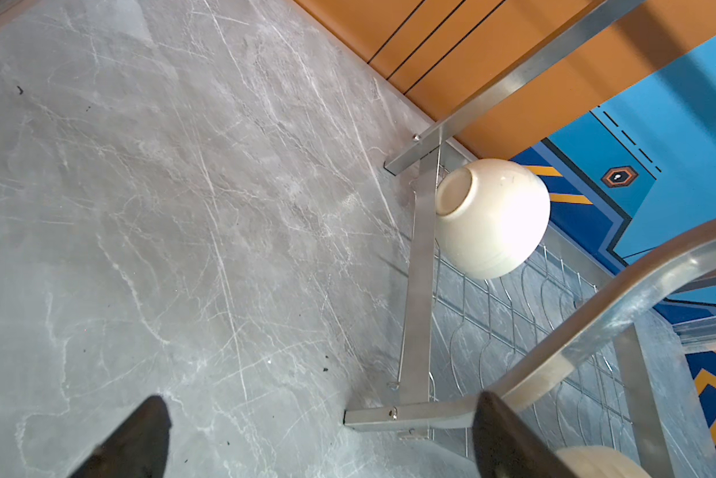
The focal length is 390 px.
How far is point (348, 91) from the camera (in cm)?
48.6
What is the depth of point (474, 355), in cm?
41.5
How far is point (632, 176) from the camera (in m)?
0.597
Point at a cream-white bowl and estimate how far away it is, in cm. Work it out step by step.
Location: (491, 195)
Edge pixels: (492, 159), (492, 278)
Span in pixels = 278 − 159 = 119 px
Real span ≈ 10.3 cm
Distance = focal length × real span / span in pixels = 390 × 10.3 / 119 = 33.8 cm
